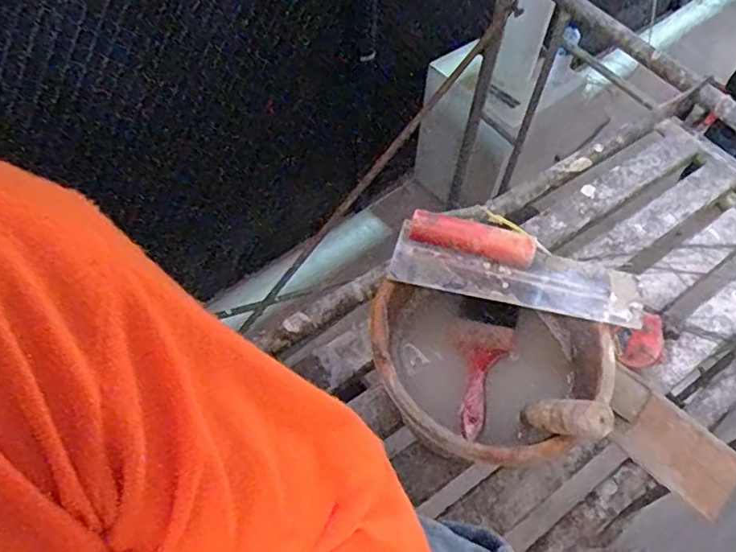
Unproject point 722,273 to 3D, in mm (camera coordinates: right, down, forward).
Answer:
(597, -3, 953)

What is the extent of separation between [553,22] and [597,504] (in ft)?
7.704

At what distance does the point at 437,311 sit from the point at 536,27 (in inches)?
84.53

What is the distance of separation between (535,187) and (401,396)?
579mm

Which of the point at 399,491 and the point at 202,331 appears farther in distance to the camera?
the point at 399,491

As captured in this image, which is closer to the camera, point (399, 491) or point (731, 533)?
point (399, 491)

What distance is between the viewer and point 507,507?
0.748m

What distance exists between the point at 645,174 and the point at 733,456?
1.745 feet

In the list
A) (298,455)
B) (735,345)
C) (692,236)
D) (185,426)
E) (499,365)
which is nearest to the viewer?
(185,426)

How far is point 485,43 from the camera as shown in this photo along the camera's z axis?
1608mm

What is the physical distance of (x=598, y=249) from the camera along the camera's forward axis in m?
0.975

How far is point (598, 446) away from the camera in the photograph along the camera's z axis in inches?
31.09

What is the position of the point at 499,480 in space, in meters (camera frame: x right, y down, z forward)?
(0.175, 0.271, 0.764)

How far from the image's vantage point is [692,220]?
3.316 feet

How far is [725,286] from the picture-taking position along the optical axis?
3.070 ft

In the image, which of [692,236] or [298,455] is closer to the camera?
[298,455]

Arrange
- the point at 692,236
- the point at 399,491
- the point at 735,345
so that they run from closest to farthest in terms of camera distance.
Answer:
the point at 399,491 → the point at 735,345 → the point at 692,236

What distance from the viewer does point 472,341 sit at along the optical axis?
73.8 cm

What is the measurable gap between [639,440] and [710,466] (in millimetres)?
92

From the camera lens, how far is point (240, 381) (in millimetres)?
245

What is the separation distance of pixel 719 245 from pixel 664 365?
11.04 inches

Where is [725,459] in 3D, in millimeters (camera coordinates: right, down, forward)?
(485, 249, 769)

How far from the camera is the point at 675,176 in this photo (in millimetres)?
1078
